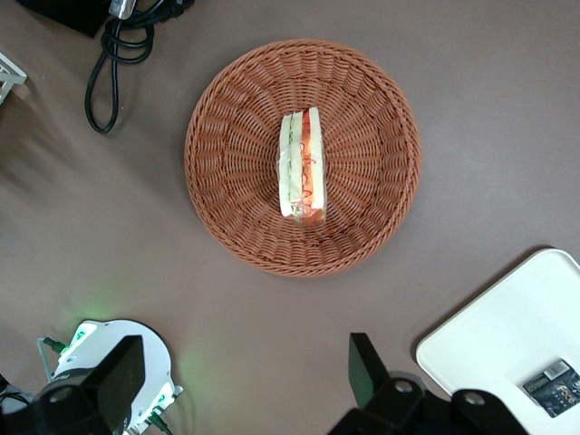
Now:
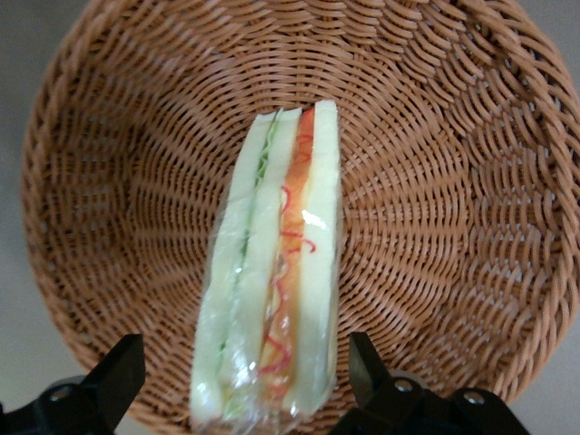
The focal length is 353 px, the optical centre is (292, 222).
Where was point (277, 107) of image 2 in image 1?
[292, 111]
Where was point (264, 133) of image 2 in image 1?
[289, 123]
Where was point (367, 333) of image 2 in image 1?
[342, 212]
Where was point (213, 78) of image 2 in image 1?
[261, 100]
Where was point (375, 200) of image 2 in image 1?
[338, 148]
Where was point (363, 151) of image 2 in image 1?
[331, 127]
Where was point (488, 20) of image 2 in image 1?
[370, 73]
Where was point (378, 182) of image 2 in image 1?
[338, 140]
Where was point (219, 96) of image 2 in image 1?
[265, 108]
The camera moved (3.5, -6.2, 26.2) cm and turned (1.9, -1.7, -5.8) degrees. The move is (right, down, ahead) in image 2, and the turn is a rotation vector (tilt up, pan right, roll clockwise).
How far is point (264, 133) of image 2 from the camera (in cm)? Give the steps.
Same point in image 1: (289, 123)
Lens distortion: small
Without the rotation = (289, 123) rotated by (-1.9, 1.7, 5.8) degrees = (309, 136)
Disparity in x = 309 - 264 = 45 px
Pixels from centre = 309 - 292 = 17 px
Depth = (focal length * move right - pixels from centre * move ahead) / disparity = (353 * 3.5 - 17 * 26.2) / 45 = (1235.5 - 445.4) / 45 = 790.1 / 45 = 17.6 cm
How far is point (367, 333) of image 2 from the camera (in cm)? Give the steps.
Same point in image 1: (342, 212)
Lens distortion: small
Without the rotation = (342, 212) rotated by (-1.9, 1.7, 5.8) degrees = (353, 229)
Disparity in y = 229 - 333 = -104 px
Pixels from centre = 229 - 222 = 7 px
Depth = (focal length * move down - pixels from centre * move ahead) / disparity = (353 * (-6.2) - 7 * 26.2) / (-104) = (-2188.6 - 183.4) / (-104) = -2372 / (-104) = 22.8 cm
